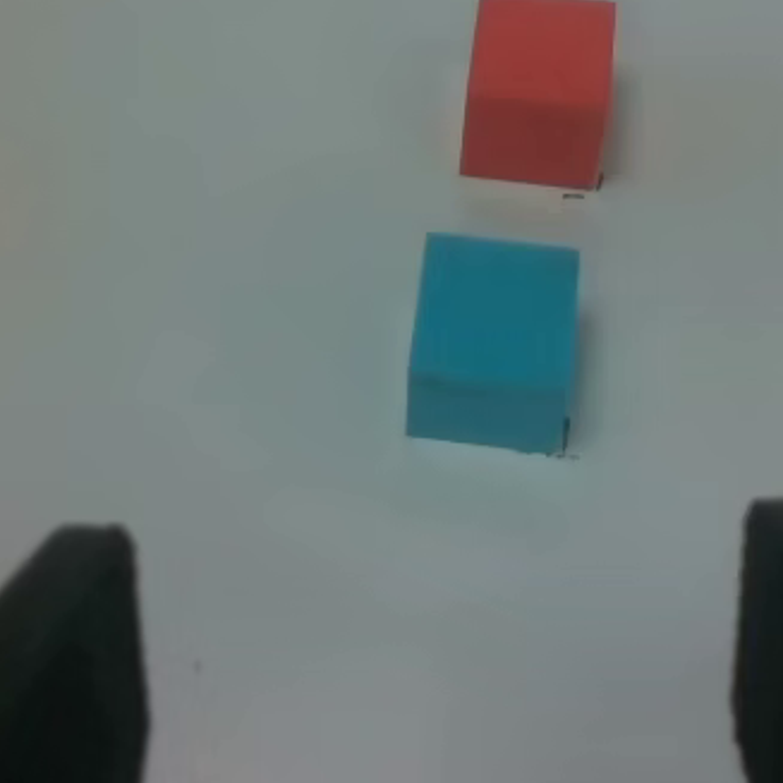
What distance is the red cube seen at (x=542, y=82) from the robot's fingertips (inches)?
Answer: The distance from the fingertips to the red cube seen at (x=542, y=82) is 11.9 in.
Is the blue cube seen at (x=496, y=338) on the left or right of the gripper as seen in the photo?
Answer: With respect to the fingers, the blue cube seen at (x=496, y=338) is located on the right.
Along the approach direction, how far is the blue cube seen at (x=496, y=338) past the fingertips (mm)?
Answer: Along the tool axis, the blue cube seen at (x=496, y=338) sits beyond the tool tip by 228 mm.
